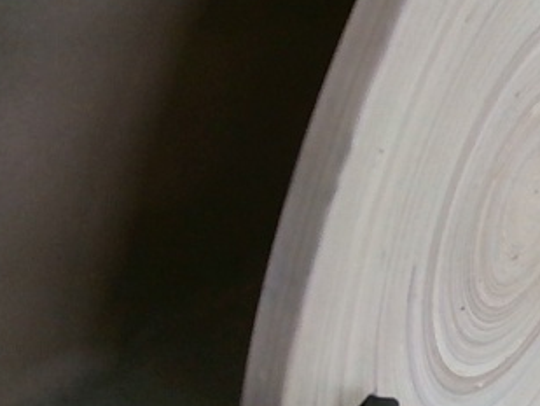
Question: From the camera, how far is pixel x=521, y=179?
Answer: That's 19.2 cm.

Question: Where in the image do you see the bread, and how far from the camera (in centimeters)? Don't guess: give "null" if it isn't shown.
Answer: null

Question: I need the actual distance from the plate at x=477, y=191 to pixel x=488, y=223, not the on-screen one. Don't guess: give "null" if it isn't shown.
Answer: It's about 1.6 cm.

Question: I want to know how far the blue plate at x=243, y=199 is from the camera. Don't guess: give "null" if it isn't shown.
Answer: null

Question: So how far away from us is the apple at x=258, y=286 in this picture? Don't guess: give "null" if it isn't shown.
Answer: null

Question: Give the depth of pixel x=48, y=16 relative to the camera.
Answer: That's 10.1 cm.

